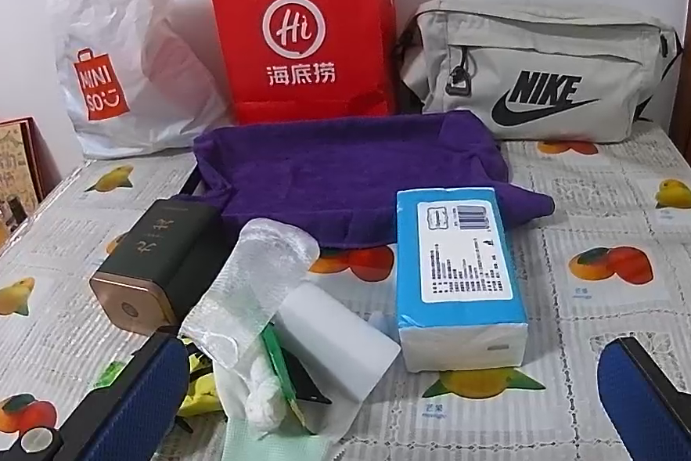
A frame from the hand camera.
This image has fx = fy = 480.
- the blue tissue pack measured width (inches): 3.4
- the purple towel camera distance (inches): 22.3
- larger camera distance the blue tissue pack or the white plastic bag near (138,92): white plastic bag
